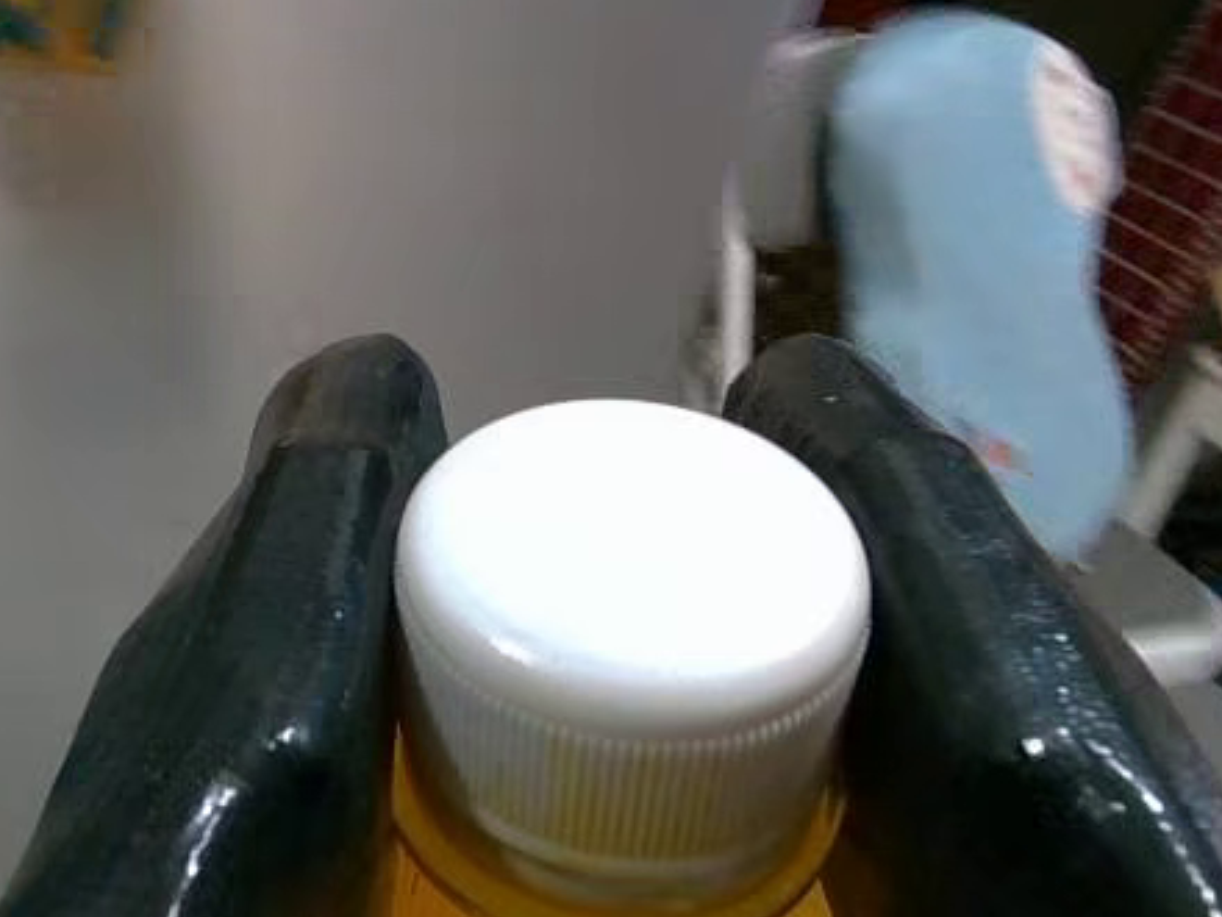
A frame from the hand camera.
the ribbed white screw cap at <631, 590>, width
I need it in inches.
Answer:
1 inch.
